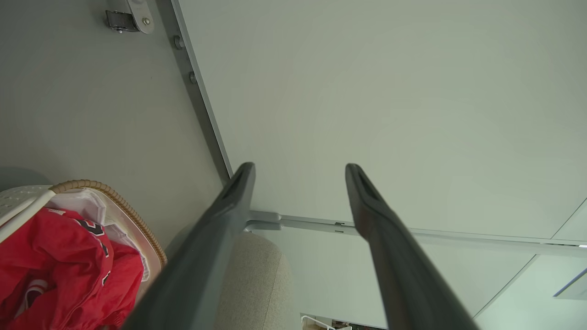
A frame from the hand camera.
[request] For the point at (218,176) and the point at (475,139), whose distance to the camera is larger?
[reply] point at (218,176)
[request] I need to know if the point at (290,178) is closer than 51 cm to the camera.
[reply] no
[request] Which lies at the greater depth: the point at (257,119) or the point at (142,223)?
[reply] point at (257,119)
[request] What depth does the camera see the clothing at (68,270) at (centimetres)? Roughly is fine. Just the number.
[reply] 25
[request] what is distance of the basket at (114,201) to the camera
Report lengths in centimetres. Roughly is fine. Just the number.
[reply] 33
